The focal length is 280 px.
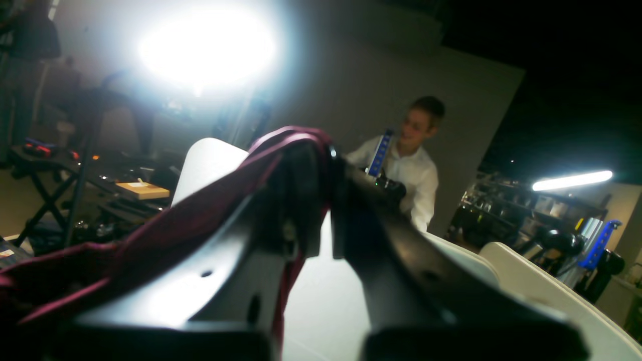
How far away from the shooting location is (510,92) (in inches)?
112.80

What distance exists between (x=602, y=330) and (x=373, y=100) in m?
2.539

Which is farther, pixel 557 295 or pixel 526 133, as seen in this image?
pixel 526 133

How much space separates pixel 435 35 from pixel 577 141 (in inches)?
84.23

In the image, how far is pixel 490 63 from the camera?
2.827 metres

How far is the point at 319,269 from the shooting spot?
1.974ft

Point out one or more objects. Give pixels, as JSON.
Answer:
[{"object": "white shirt", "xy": [409, 170]}, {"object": "bright lamp", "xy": [205, 45]}, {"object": "t-shirt", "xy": [166, 226]}]

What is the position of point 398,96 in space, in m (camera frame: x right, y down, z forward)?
(0.788, -0.869, 2.813)

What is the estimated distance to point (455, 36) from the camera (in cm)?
276.5

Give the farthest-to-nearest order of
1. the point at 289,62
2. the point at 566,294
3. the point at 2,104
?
the point at 289,62, the point at 2,104, the point at 566,294

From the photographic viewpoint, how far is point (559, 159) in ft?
10.606

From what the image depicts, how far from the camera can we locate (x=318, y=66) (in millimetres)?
2717

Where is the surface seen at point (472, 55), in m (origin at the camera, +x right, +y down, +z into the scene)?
(1.548, -1.284, 2.809)

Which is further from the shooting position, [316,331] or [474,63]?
[474,63]

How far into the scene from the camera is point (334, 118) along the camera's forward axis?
9.028 feet

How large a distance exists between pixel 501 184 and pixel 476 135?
0.795m

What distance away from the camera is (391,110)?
110.72 inches

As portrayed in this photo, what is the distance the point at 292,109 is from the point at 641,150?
3.964 meters
